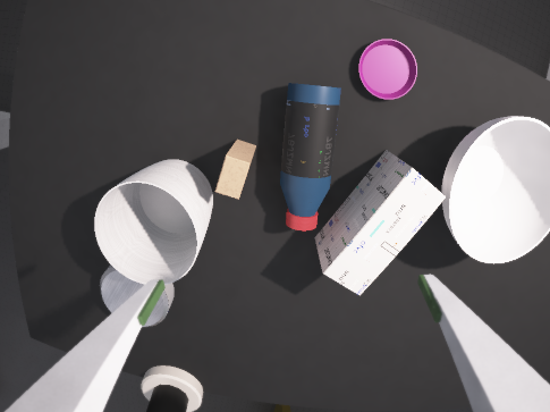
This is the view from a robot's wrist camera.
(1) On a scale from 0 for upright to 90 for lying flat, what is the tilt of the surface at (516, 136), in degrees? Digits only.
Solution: 36
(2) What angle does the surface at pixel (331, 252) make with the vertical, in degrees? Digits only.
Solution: 0
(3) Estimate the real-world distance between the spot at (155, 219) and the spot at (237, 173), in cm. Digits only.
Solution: 14.3
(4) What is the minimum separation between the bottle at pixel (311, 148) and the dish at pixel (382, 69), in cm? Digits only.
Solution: 2.4
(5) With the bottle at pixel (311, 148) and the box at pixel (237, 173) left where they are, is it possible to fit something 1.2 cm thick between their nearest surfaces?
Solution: Yes.
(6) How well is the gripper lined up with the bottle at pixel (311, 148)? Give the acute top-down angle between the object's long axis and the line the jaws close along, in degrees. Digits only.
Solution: 83
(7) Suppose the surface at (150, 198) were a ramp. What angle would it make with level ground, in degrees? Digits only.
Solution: 0
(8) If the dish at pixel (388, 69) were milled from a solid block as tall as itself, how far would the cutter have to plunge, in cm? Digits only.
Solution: 0.8
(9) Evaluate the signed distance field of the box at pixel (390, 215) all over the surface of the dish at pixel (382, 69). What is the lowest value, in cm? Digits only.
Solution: 5.1
